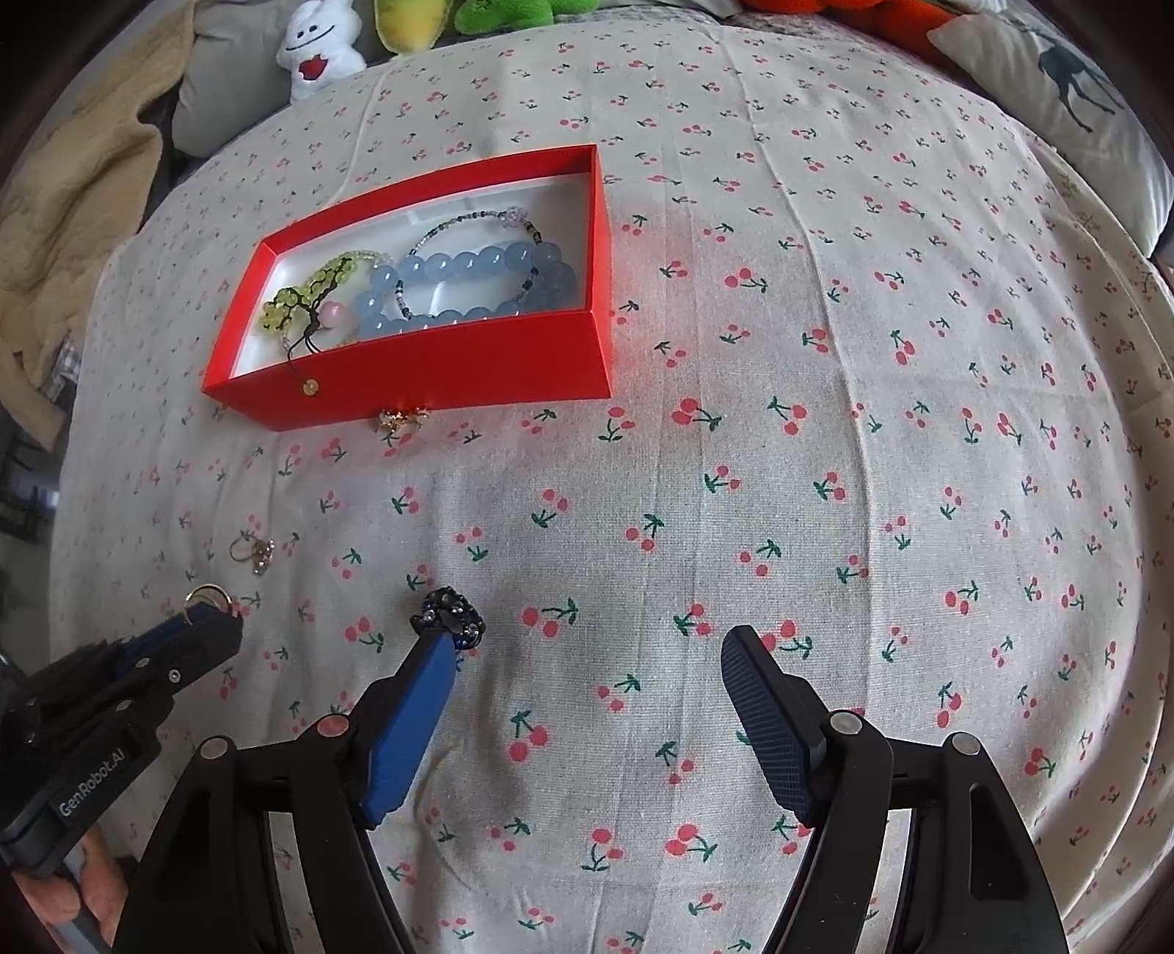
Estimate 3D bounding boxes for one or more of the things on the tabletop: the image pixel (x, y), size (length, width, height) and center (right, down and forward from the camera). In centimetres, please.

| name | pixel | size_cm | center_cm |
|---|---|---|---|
| red box | [564, 355] | [18.4, 10.1, 5.2] | [-8.2, -7.9, 17.2] |

